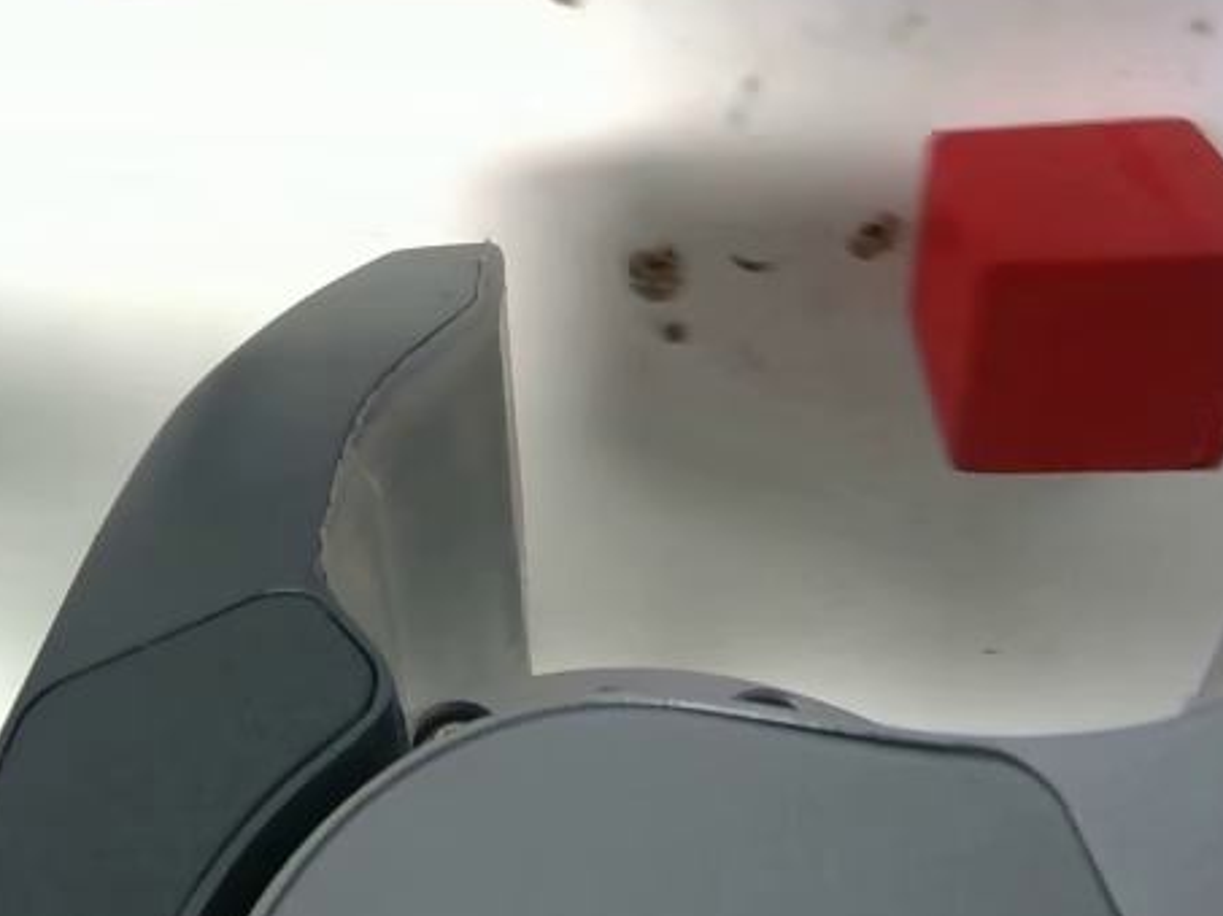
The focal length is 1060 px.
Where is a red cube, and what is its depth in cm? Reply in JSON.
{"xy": [1102, 268], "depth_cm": 13.6}
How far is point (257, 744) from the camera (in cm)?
6.6
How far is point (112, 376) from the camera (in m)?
0.23
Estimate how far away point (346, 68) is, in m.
0.18
